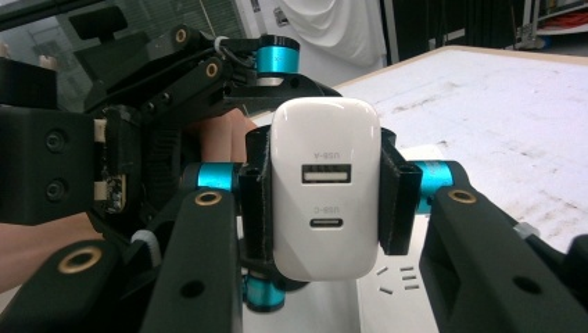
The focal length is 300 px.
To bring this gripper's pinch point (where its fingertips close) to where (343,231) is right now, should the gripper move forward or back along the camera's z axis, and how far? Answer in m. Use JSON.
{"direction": "back", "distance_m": 0.021}

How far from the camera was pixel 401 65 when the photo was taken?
61.7 cm

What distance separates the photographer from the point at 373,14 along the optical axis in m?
1.598

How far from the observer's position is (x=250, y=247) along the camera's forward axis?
90mm

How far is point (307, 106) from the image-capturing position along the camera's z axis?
0.288 ft

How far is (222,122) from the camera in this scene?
0.161m

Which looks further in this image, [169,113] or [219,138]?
[219,138]

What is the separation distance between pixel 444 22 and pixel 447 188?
1.312m

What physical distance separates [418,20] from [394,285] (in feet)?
6.097

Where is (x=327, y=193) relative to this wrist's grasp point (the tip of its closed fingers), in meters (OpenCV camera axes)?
(0.001, 0.002, -0.022)

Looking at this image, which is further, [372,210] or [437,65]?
[437,65]

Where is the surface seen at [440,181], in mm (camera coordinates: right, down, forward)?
(42, 4, 87)

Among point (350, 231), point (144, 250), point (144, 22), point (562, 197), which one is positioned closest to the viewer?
point (144, 250)

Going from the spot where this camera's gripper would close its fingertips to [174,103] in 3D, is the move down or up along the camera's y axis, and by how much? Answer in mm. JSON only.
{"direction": "up", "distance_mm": 31}

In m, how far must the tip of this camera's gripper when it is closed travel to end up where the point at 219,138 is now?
0.071

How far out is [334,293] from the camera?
211 mm

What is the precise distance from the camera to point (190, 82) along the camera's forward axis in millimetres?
115

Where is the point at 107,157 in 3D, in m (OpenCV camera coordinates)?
(-0.084, -0.004, 0.135)

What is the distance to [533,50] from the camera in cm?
218.0

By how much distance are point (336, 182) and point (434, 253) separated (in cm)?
3.2

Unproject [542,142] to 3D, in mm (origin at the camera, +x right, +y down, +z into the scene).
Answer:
(238, -23, 286)

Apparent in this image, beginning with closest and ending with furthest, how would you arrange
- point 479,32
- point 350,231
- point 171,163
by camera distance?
point 350,231 < point 171,163 < point 479,32

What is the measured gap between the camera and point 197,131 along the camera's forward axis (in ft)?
0.519

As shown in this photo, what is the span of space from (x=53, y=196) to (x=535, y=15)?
287.5 centimetres

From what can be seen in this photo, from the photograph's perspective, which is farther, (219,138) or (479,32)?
(479,32)

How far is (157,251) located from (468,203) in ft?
0.248

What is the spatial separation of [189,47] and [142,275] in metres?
0.085
